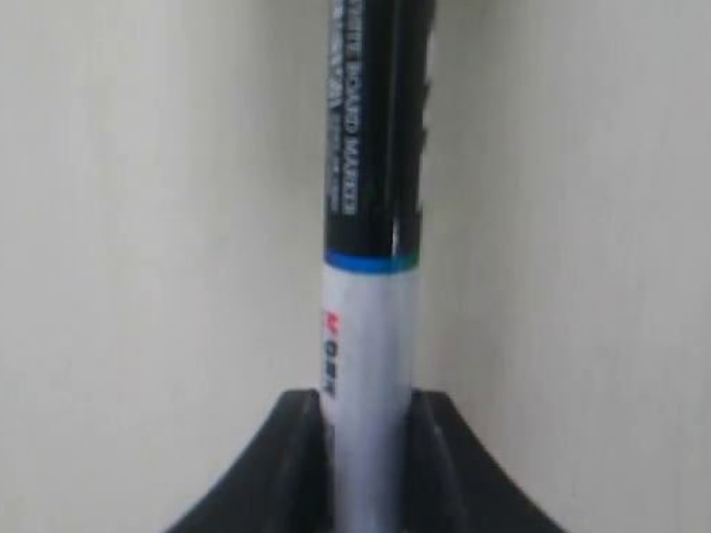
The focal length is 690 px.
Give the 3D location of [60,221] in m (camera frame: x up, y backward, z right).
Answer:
(0.012, -0.182, -0.076)

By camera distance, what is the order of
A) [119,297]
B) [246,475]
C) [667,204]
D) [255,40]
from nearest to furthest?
1. [246,475]
2. [667,204]
3. [255,40]
4. [119,297]

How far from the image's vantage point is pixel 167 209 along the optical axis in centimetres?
16.6

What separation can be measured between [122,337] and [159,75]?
0.07 meters

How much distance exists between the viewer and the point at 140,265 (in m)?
0.17

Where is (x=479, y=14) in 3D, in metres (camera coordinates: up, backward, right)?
(0.046, -0.128, 0.023)

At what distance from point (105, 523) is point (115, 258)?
71 millimetres

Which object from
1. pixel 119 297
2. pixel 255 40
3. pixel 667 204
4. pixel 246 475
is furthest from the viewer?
pixel 119 297

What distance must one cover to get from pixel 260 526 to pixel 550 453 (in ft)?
0.24

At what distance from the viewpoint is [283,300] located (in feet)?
0.51

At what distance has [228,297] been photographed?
16.1 cm

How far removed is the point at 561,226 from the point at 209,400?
0.09 m

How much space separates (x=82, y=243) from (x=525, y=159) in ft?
0.37

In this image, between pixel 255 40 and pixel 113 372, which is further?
pixel 113 372

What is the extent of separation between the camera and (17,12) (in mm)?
181

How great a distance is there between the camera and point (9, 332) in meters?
0.20

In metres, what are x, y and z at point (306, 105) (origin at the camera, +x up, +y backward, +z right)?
(0.034, -0.146, -0.010)

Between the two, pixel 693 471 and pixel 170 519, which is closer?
pixel 693 471

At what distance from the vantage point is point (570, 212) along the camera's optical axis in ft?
0.41

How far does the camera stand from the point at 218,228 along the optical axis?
0.525ft

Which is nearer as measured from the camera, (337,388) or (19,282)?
(337,388)

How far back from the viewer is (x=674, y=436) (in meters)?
0.12

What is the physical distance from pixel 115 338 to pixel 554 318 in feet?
0.36
